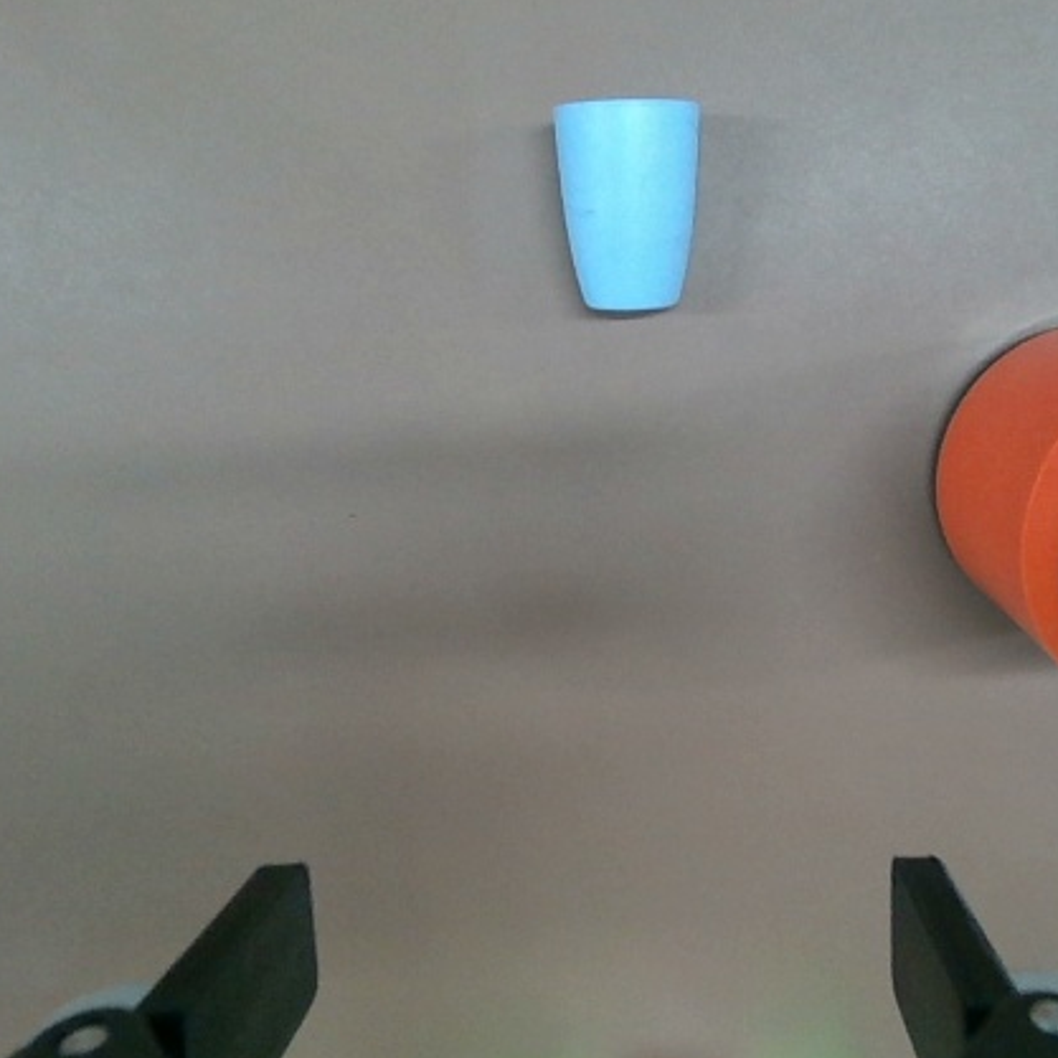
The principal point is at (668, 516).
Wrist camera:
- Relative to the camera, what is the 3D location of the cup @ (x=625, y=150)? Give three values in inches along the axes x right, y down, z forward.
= (-0.9, -7.3, 19.6)
